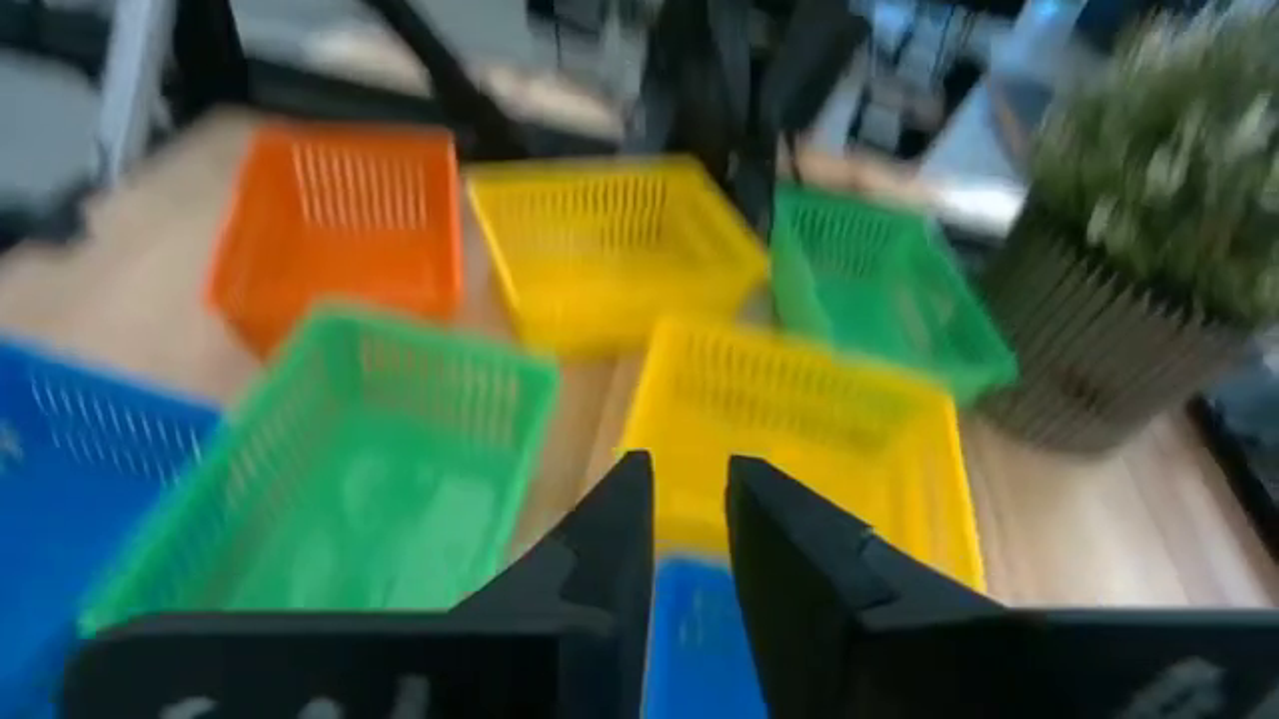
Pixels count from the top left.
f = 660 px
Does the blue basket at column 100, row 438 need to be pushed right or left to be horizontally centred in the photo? Right
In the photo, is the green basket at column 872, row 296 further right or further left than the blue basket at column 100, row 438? Right
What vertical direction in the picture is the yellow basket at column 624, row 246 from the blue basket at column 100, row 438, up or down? Up
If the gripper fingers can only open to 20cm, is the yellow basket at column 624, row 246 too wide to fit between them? No
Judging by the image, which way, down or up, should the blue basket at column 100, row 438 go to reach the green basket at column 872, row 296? Up
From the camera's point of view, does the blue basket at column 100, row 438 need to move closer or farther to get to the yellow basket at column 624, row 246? Farther
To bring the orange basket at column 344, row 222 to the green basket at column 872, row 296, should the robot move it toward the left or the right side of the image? Right
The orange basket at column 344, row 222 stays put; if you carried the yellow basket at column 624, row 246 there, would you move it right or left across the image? Left
